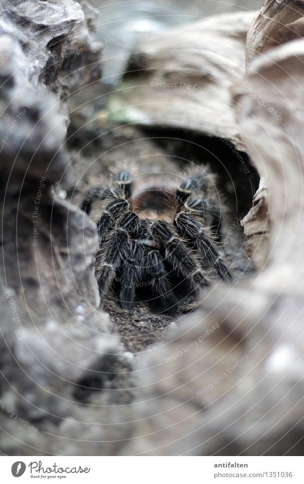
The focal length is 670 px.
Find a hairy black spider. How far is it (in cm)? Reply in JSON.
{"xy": [158, 238], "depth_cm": 39.7}
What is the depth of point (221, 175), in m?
0.44
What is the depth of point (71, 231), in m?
0.33
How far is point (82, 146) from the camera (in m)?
0.46
